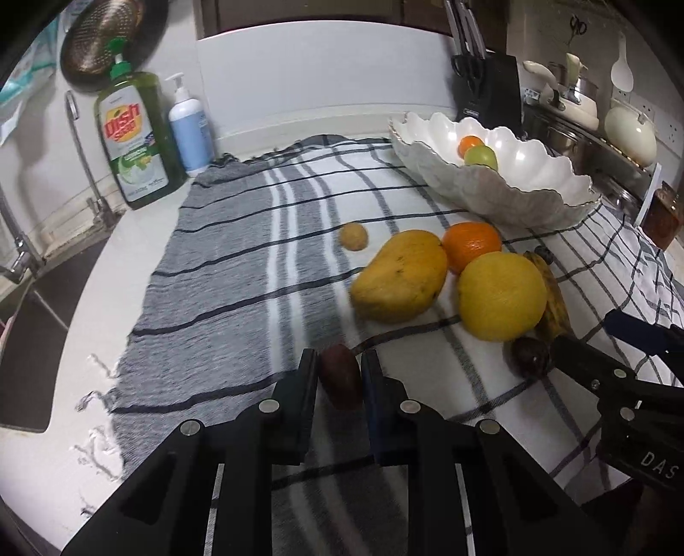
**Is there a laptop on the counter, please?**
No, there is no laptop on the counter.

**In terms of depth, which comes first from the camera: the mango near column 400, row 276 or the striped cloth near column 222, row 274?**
The mango

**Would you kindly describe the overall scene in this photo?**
The photo shows a kitchen counter partly covered by a striped cloth, with a sink on the left and several fruits laid out on the cloth. A white scalloped bowl and a dark knife block stand towards the back, with more kitchenware on the right. Black gripper fingers reach in from the bottom around a small dark reddish item.

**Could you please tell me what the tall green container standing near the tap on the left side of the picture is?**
It is a pump bottle of dish soap.

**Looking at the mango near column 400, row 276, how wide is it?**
1.8 inches

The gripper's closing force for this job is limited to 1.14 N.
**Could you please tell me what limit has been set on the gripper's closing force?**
The gripper's closing force is limited to 1.14 N.

